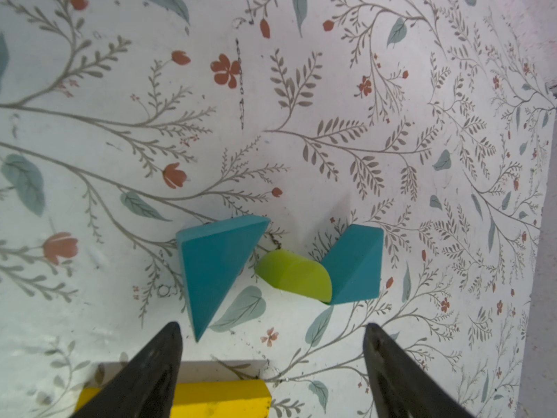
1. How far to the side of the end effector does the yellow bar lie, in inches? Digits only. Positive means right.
-1.1
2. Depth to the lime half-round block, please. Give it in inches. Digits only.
4.6
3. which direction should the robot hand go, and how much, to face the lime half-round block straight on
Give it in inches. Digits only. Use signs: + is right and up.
0.4, 0.3
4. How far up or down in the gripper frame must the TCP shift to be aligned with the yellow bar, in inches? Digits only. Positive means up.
-1.8
